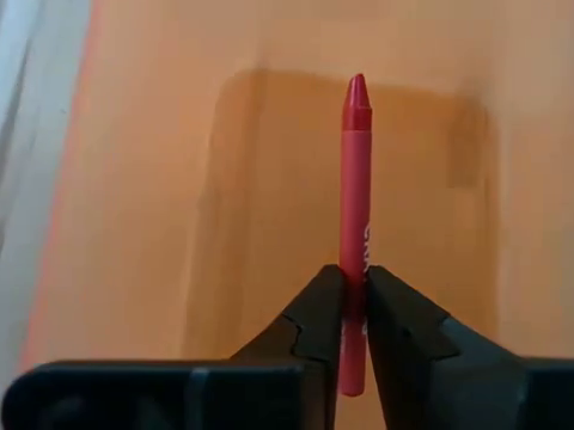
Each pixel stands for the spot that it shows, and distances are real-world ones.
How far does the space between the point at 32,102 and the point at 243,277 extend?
3.69 inches

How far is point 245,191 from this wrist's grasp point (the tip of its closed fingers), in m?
0.052

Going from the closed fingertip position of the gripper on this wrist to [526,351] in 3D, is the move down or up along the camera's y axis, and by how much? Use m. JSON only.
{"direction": "down", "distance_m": 0.028}

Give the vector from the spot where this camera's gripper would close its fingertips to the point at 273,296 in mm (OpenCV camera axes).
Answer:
(-25, 7, 22)

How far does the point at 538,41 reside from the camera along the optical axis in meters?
0.147

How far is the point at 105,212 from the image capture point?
0.134 meters

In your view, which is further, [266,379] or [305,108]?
[305,108]

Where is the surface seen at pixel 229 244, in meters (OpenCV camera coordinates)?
(-0.019, 0.010, 0.133)

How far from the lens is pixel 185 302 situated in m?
0.130

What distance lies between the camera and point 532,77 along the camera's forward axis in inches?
5.69

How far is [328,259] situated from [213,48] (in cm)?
8.7

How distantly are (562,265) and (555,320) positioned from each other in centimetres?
2.0

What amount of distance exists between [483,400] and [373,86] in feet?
0.401

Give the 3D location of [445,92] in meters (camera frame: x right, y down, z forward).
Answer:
(0.060, -0.047, 0.142)

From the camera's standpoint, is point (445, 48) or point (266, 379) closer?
point (266, 379)

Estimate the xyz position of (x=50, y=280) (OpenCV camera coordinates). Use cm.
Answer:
(-7.5, 2.1, 13.1)

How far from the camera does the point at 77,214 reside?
134 millimetres

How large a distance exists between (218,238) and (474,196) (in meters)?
0.093

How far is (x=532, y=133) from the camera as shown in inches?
5.54

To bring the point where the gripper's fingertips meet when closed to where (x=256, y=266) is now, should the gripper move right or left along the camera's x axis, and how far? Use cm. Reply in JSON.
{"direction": "left", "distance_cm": 3.0}

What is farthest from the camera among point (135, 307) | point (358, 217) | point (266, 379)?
point (135, 307)

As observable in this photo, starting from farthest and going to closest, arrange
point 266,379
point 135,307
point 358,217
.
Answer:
point 135,307
point 358,217
point 266,379

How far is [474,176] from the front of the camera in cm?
13.8

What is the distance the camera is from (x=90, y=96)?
0.461 feet

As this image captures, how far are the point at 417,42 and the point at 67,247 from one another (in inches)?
5.71

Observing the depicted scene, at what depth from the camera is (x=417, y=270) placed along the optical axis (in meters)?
0.132

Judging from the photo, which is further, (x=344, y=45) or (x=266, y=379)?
(x=344, y=45)
